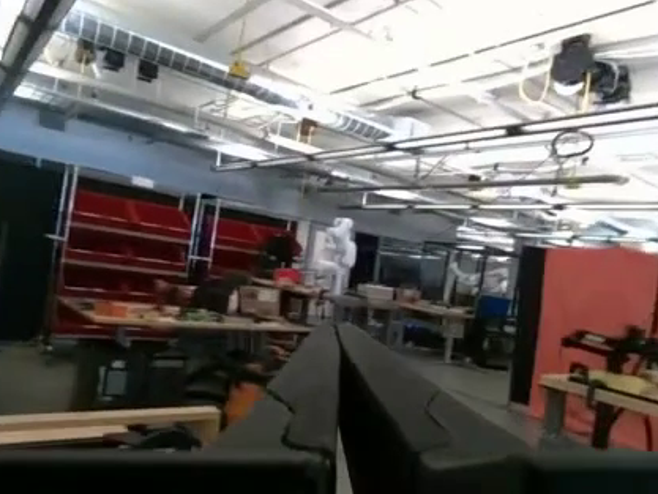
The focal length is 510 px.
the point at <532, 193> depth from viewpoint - 5.35 m
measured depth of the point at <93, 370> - 2.70 m
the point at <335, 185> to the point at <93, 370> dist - 3.25 m
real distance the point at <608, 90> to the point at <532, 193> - 1.78 m
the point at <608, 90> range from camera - 3.66 m
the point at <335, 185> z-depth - 5.33 m
